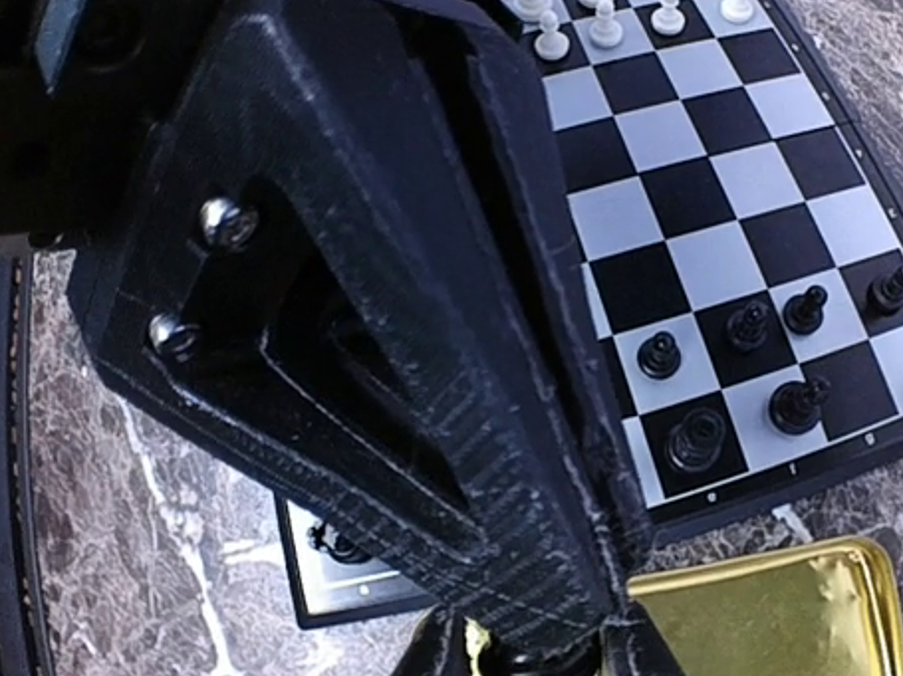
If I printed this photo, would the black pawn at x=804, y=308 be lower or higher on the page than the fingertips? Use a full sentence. The black pawn at x=804, y=308 is higher in the photo.
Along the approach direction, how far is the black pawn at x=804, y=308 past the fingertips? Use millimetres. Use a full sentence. Looking down the gripper's axis, the fingertips are behind the black pawn at x=804, y=308 by 145 mm.
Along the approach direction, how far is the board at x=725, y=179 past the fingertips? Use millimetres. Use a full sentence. Looking down the gripper's axis, the fingertips are behind the board at x=725, y=179 by 203 mm.
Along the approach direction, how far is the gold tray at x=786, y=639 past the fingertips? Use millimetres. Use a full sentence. Looking down the gripper's axis, the fingertips are behind the gold tray at x=786, y=639 by 75 mm.
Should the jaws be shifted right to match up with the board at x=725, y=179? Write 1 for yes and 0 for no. 1
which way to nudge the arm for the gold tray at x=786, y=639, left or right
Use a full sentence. To center on the gold tray at x=786, y=639, the arm must translate right.
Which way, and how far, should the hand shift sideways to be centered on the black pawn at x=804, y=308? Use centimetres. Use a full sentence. The lateral shift required before the jaws line up with the black pawn at x=804, y=308 is 9.7 cm right.
